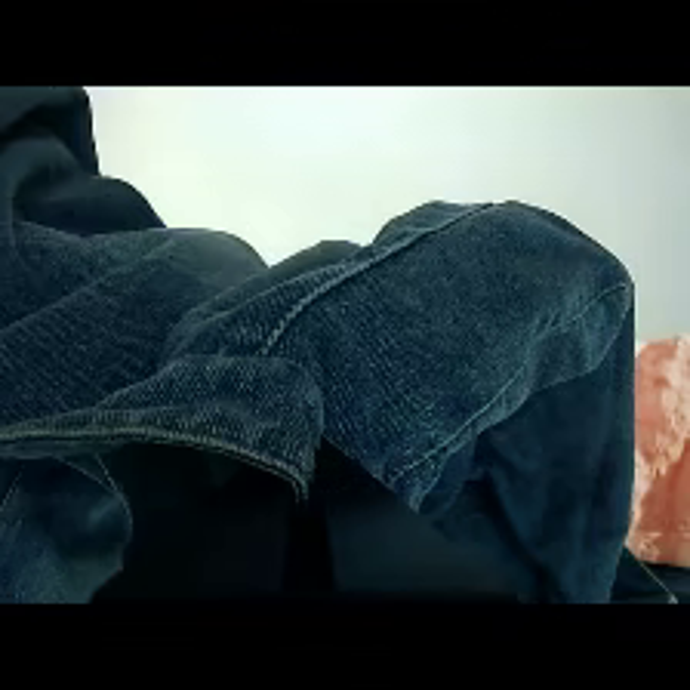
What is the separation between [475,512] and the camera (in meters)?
0.432

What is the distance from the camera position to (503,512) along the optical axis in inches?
16.56

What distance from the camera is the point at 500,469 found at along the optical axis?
411mm

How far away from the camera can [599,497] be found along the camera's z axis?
40.8 centimetres

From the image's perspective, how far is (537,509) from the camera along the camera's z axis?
419 millimetres

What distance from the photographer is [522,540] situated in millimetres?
423

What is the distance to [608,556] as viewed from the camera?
41.1cm

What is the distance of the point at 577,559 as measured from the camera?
0.415 meters
